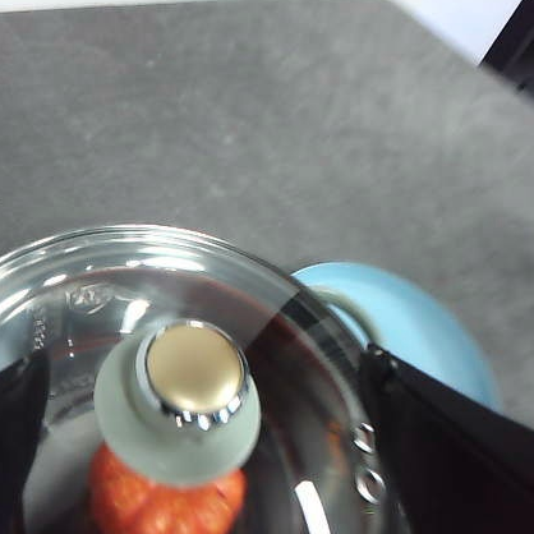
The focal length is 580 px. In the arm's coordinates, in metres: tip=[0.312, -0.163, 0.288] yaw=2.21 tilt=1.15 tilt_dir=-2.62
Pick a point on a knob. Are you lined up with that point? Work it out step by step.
Knob: at (180, 403)
Spot straight below the gripper: below the picture
Offset right in the picture ≈ 0.009 m
Offset up in the picture ≈ 0.038 m
Picture right, in the arm's axes = (cos(yaw), sin(yaw)) = (cos(2.21), sin(2.21)) = (-0.597, 0.803)
Picture up, in the arm's axes = (-sin(yaw), cos(yaw)) = (-0.803, -0.597)
Move = offset right × picture right + offset up × picture up = 0.009 × (-0.597, 0.803) + 0.038 × (-0.803, -0.597) = (-0.036, -0.015) m
Goal = tip + move = (0.312, -0.163) + (-0.036, -0.015) = (0.276, -0.178) m
Length of the move = √((-0.036)² + (-0.015)²) = 0.039 m
Lined up (within 0.02 m)? 0.039 ≥ 0.02, so no
